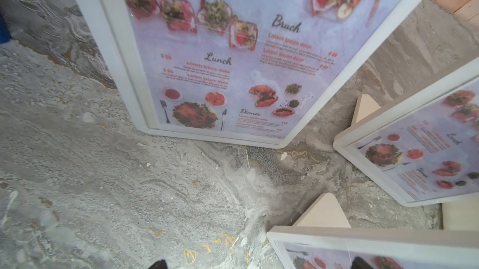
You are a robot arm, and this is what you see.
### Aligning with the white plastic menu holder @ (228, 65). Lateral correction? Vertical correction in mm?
left 20 mm, up 85 mm

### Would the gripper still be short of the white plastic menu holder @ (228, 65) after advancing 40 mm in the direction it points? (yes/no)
yes

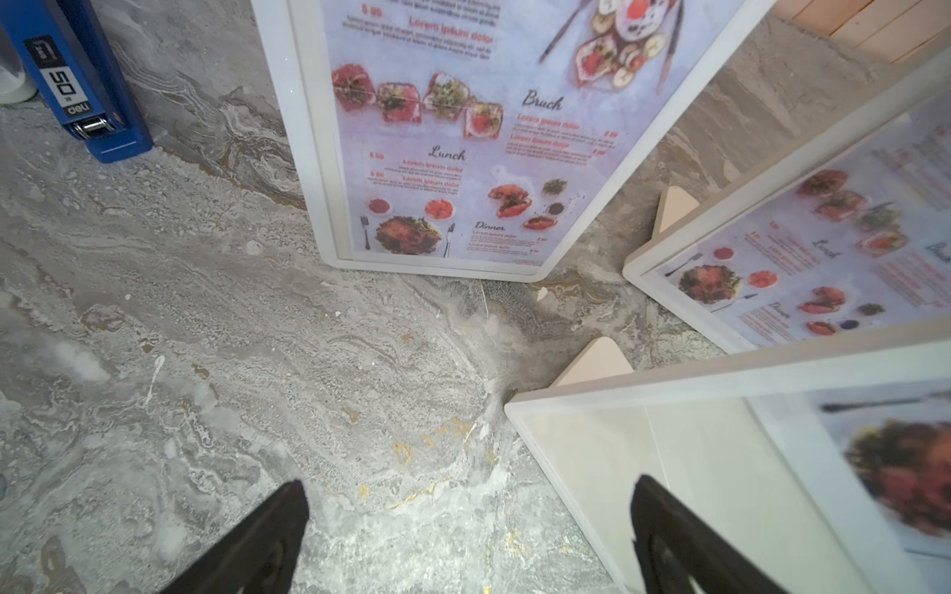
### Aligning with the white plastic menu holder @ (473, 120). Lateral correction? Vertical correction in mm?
right 3 mm, up 89 mm

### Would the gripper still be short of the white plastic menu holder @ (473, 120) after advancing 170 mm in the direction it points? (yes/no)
no

